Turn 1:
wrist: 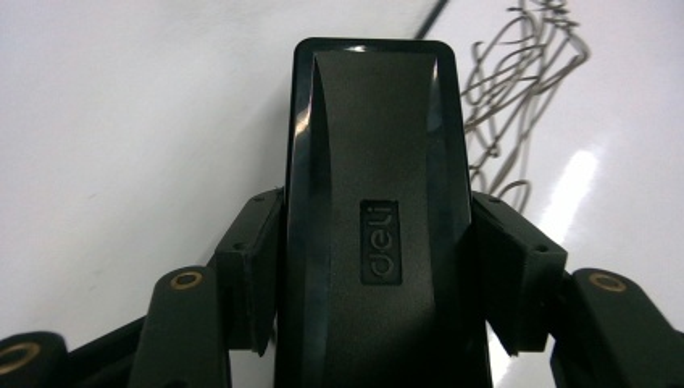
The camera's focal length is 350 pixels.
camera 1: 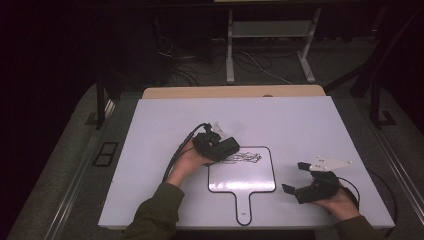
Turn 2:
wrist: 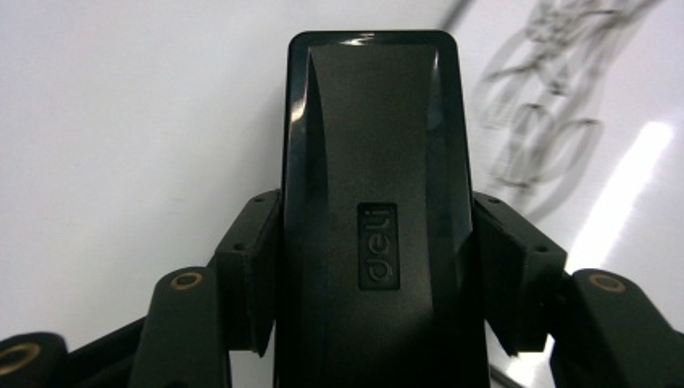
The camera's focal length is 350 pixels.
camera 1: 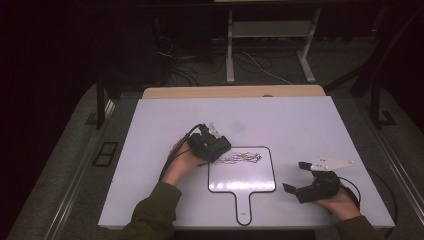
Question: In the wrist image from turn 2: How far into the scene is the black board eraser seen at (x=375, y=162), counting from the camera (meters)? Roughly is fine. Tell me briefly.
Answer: 0.08m, roughly.

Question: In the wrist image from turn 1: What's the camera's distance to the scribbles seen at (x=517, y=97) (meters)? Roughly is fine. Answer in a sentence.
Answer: It's 0.14m away.

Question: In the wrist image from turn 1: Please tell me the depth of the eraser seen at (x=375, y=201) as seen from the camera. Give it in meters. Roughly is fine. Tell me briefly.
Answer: Around 0.08m.

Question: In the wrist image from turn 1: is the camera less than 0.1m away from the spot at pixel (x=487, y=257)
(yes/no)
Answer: yes

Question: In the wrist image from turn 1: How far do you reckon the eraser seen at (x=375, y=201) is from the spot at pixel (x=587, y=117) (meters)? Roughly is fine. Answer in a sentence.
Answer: It comes to 0.11m.

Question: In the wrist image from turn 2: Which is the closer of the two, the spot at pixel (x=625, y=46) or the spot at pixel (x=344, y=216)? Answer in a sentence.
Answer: The spot at pixel (x=344, y=216) is closest.

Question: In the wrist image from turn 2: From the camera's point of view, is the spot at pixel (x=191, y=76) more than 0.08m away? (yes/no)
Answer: yes

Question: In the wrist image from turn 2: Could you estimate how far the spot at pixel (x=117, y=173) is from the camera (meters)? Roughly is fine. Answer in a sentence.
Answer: I'd say 0.14m.

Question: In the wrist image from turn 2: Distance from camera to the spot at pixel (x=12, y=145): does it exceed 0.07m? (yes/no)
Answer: yes

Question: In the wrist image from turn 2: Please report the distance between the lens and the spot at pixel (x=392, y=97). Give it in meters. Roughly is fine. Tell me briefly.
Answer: Roughly 0.09m.

